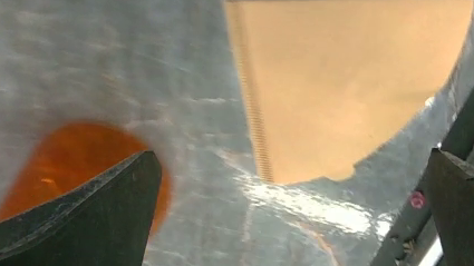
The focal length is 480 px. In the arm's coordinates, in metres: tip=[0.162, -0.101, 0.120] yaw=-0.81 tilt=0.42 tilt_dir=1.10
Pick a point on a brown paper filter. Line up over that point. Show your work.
Brown paper filter: at (344, 58)
Spot straight below the gripper: (323, 43)
Error right in the image ≈ 0.010 m
Error up in the image ≈ -0.008 m
Image right, in the arm's axes = (cos(yaw), sin(yaw)) = (cos(-0.81), sin(-0.81)) = (0.689, -0.724)
Image up, in the arm's axes = (-sin(yaw), cos(yaw)) = (0.724, 0.689)
Move = error right · image right + error up · image up = 0.010 · (0.689, -0.724) + (-0.008) · (0.724, 0.689) = (0.001, -0.013) m
Goal = tip + move = (0.162, -0.101) + (0.001, -0.013) = (0.163, -0.114) m
Distance to move = √(0.001² + (-0.013)²) = 0.013 m
Lined up to begin with (within 0.02 m)? 0.013 < 0.02, so yes
